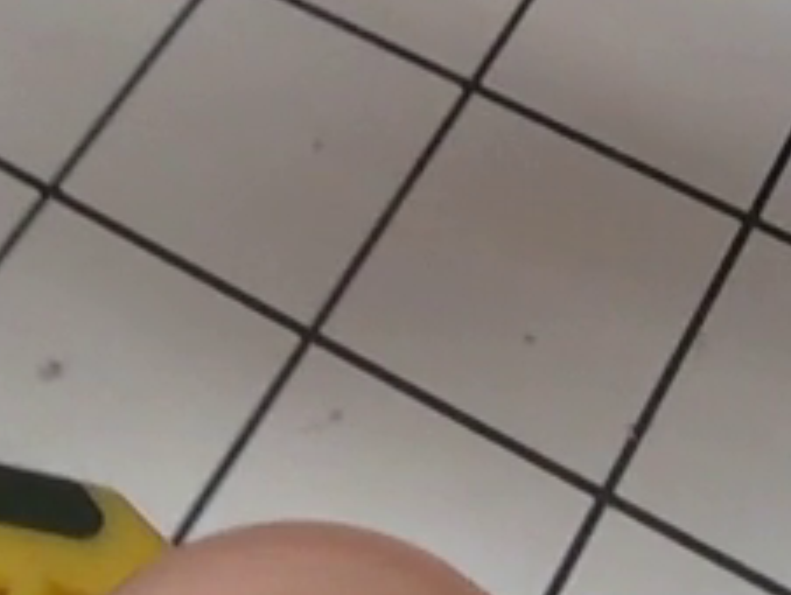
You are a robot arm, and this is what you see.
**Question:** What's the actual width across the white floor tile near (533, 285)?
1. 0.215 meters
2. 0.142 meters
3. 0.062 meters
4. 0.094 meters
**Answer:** 4.

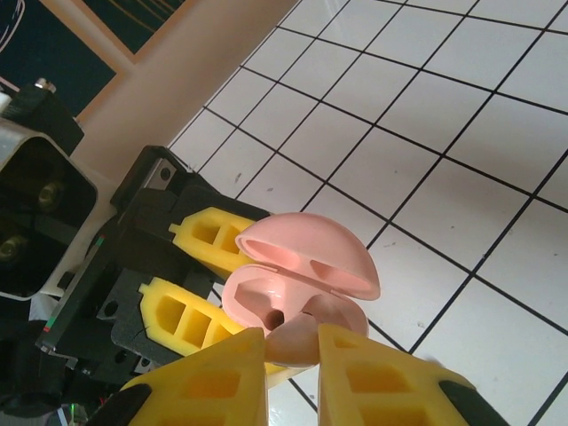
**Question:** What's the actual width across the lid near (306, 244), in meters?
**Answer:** 0.020 meters

